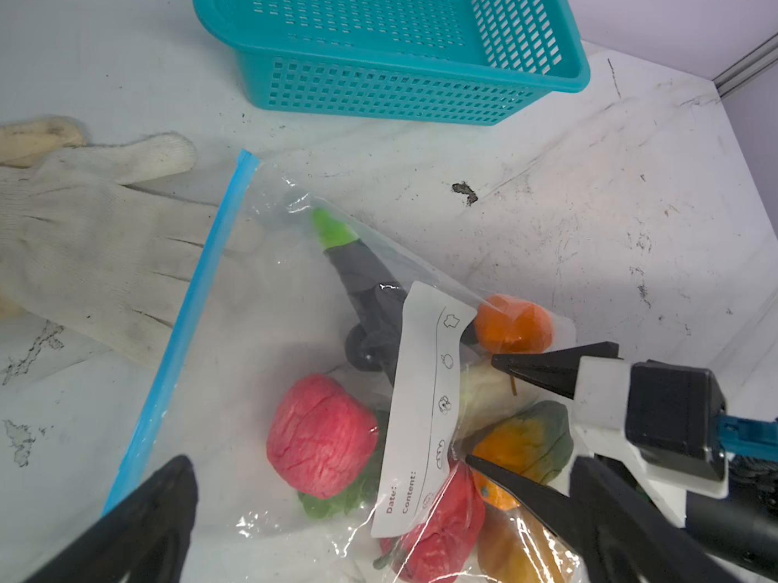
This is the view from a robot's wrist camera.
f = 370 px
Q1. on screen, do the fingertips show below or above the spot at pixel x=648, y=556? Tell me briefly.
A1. In the picture, the fingertips are above the spot at pixel x=648, y=556.

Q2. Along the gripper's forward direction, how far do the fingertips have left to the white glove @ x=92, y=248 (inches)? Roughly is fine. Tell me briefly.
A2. Around 7 inches forward.

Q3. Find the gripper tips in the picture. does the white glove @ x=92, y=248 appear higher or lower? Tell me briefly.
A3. The white glove @ x=92, y=248 is higher in the picture.

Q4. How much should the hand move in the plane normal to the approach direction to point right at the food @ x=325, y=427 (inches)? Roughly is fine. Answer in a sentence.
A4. Shift 1 inch left and 4 inches down.

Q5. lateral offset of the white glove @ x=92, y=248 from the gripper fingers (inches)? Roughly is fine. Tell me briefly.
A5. Around 8 inches left.

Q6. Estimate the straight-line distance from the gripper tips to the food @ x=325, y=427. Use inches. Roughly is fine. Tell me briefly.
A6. 6 inches.

